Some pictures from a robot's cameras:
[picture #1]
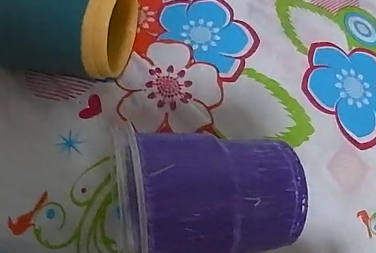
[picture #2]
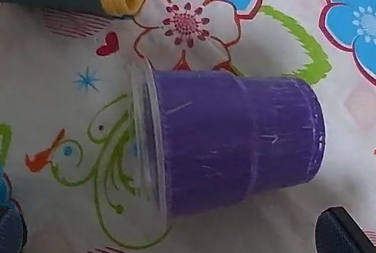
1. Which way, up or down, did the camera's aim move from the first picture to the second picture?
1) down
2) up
1) down
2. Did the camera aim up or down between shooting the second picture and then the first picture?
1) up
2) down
1) up
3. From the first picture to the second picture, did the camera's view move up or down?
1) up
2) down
2) down
